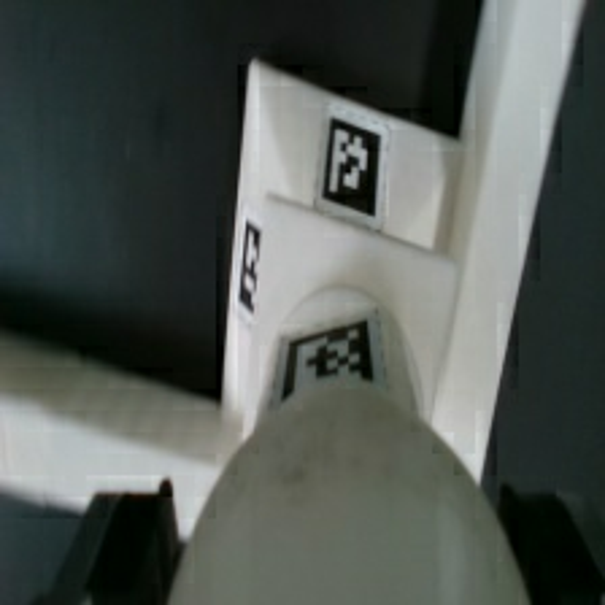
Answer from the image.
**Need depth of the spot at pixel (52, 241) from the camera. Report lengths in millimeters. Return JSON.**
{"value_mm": 184}

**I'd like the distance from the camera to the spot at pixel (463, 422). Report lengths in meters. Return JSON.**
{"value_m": 0.165}

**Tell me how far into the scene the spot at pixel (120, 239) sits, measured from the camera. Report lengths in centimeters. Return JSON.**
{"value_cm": 18.3}

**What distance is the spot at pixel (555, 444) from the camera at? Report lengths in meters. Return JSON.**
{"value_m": 0.199}

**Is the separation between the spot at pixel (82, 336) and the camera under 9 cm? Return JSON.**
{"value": false}

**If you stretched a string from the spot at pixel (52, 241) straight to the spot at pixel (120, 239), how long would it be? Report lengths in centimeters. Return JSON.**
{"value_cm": 2.9}

